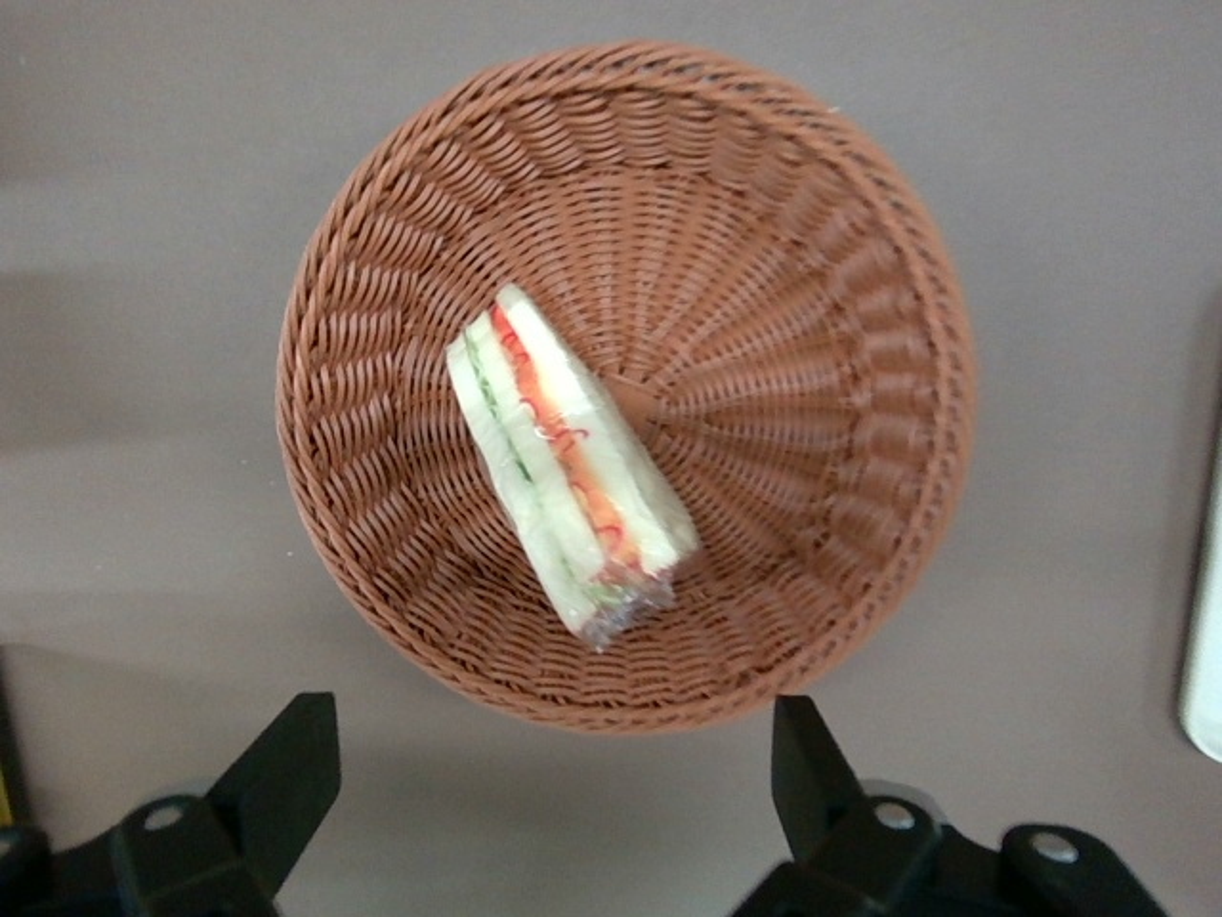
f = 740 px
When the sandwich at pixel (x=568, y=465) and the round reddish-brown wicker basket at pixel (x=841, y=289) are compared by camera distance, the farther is the round reddish-brown wicker basket.
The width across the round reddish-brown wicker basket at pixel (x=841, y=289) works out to 11.4 inches.
